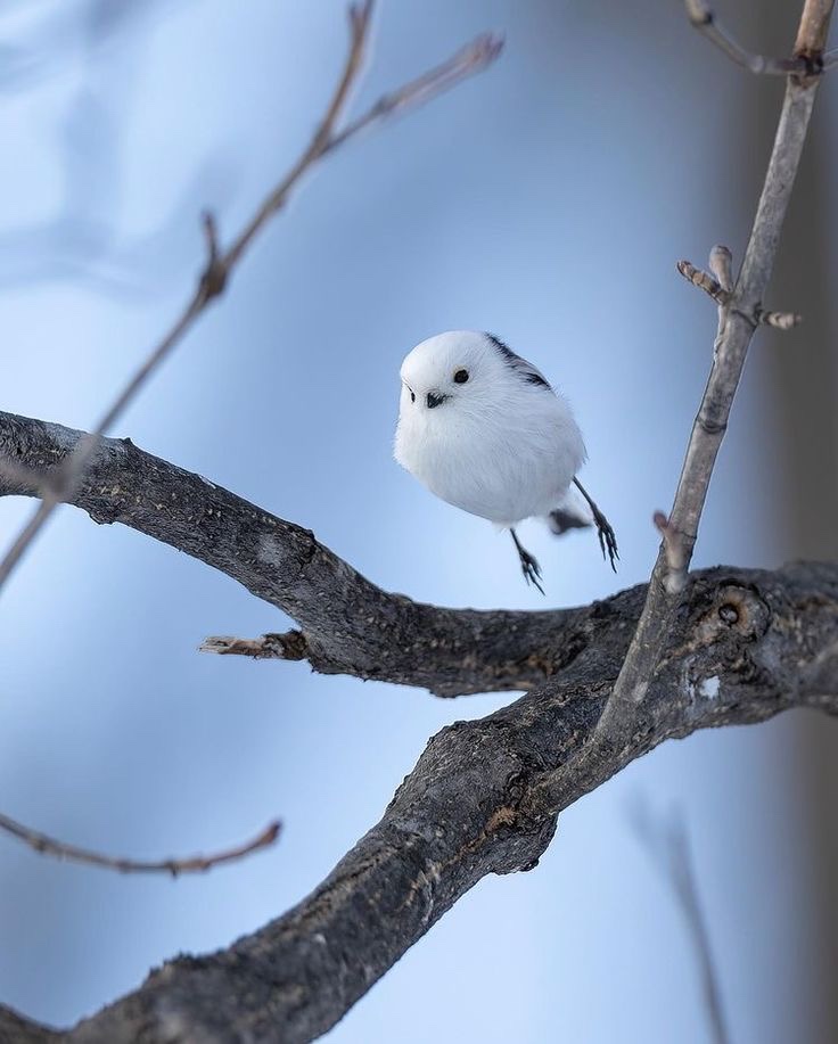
what depth is the bird at 494,440 at
Options: 6.5 inches | 10.5 inches | 17.1 inches
17.1 inches
